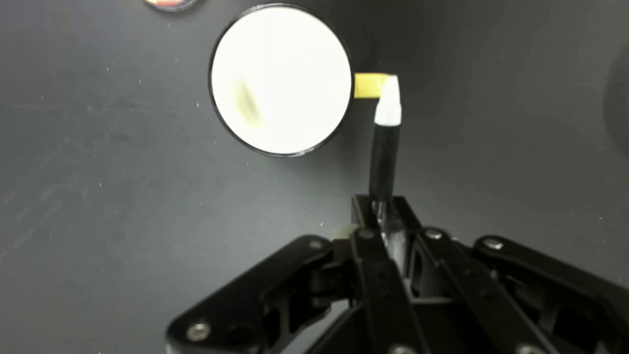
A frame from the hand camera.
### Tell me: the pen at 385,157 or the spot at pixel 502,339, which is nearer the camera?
spot at pixel 502,339

